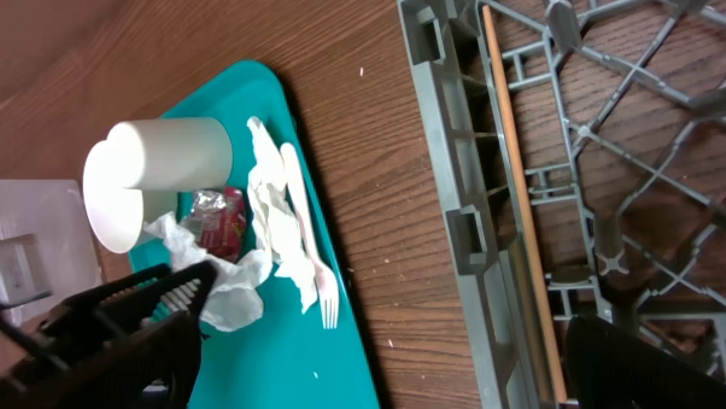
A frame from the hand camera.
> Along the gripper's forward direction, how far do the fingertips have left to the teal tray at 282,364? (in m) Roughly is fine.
approximately 0.20 m
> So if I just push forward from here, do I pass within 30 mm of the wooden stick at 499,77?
no
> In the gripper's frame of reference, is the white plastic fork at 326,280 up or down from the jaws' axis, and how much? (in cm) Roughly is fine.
13 cm down
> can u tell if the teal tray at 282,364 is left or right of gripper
left
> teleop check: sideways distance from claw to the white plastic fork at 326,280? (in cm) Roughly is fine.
5 cm to the left
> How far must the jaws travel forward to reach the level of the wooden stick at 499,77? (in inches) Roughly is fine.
approximately 7 in
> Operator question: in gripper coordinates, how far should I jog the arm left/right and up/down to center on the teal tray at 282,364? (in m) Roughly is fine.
0.10 m to the left / 0.23 m down
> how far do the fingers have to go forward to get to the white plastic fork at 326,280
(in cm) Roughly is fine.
approximately 19 cm
